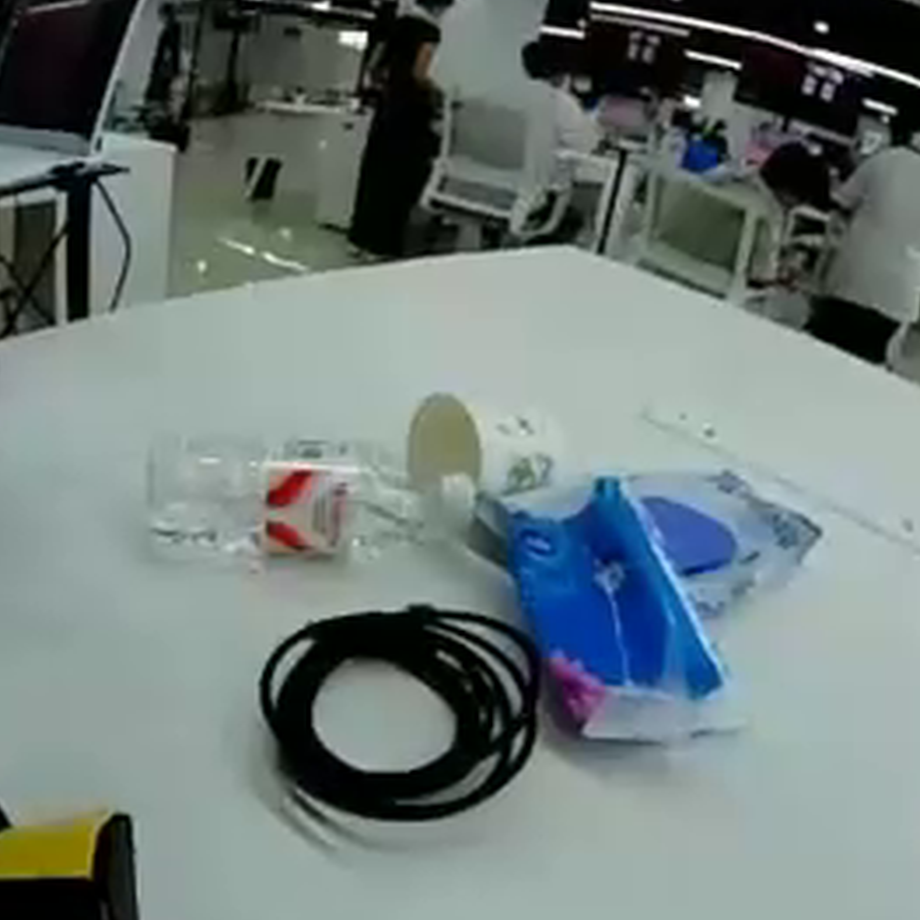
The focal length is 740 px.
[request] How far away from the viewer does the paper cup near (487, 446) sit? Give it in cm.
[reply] 41.9 cm
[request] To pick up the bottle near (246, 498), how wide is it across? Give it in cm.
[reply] 5.8 cm
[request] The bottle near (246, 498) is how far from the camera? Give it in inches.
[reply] 13.9 in
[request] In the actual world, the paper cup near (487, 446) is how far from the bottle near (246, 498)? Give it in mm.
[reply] 139 mm
